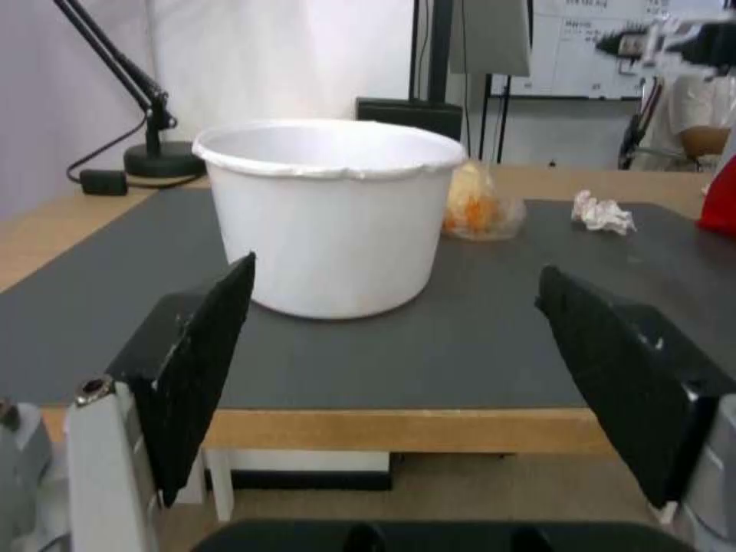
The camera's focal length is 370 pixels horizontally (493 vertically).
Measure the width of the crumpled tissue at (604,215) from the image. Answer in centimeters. 4.1
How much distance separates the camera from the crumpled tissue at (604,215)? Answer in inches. 18.4
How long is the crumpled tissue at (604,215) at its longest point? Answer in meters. 0.088
